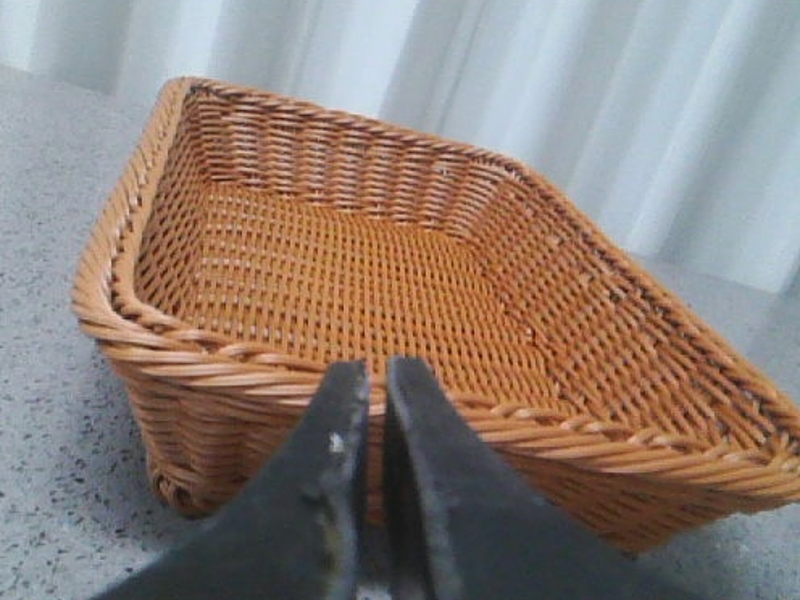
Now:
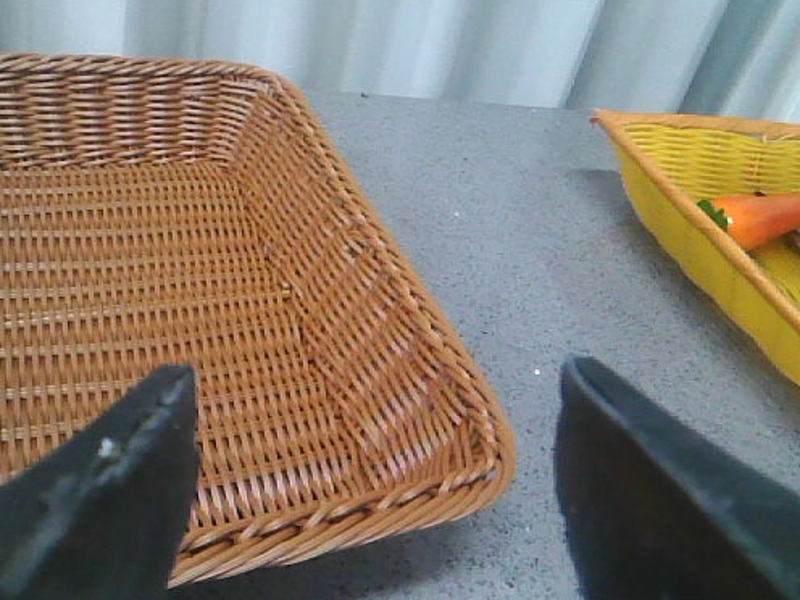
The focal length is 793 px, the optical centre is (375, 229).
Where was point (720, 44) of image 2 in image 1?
out of view
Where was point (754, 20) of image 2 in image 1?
out of view
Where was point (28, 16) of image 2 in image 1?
hidden
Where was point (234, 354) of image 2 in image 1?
[482, 367]
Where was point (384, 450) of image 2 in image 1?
hidden
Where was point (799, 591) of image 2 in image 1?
on the gripper
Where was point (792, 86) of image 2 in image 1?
out of view
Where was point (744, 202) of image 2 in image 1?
out of view
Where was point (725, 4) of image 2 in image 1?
out of view
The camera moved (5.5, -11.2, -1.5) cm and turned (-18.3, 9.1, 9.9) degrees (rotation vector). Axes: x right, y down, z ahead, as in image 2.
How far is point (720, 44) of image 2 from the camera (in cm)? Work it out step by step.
Match in image 1: out of view, so can't triangulate
Depth by eye: about 79.2 cm
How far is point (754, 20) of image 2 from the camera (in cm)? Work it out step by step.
Match in image 1: out of view, so can't triangulate
Depth by eye: about 78.3 cm
